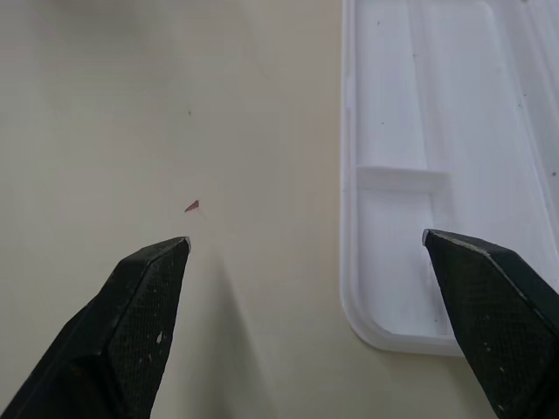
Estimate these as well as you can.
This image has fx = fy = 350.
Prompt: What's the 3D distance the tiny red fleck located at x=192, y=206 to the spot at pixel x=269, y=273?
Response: 1.7 inches.

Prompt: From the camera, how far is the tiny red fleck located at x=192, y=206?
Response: 5.7 inches.

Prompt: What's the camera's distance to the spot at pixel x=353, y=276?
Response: 5.1 inches.

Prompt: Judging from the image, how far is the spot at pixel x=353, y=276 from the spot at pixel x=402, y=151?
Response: 2.5 inches.

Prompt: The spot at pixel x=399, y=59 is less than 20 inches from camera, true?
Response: Yes.

